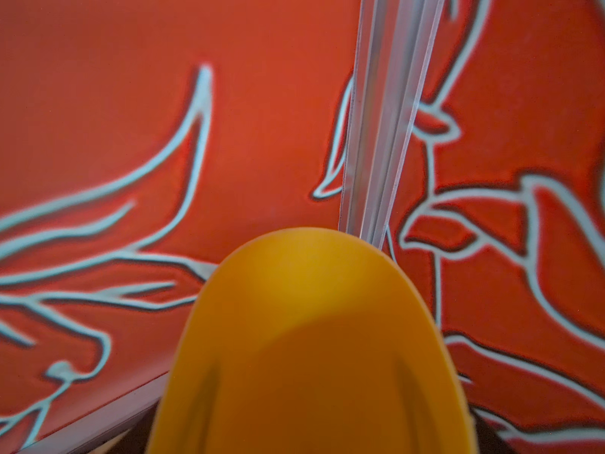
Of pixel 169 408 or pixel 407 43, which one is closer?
pixel 169 408

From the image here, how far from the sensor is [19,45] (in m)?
0.105

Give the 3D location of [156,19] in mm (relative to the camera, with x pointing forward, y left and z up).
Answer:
(119, 67, 90)

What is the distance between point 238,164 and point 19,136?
0.332 ft

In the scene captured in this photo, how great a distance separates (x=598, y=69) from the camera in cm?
9.6

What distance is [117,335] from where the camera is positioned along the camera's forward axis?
0.201 meters

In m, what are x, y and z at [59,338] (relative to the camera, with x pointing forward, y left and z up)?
(0.180, 0.164, -0.070)

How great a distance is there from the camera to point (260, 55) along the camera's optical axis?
148 millimetres

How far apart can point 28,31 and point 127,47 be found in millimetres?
32

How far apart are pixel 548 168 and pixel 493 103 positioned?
0.136 ft

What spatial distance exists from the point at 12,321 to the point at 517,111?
1.000 feet

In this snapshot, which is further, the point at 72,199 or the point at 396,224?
the point at 396,224

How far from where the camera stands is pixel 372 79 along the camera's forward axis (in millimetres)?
173

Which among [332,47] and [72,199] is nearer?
[72,199]

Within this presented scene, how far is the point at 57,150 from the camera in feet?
0.422

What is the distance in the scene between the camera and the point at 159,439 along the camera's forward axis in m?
0.062

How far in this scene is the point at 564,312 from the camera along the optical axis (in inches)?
5.24

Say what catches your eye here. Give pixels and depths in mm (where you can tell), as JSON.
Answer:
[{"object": "goblet", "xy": [309, 346]}, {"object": "wall", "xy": [113, 118], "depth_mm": 132}]
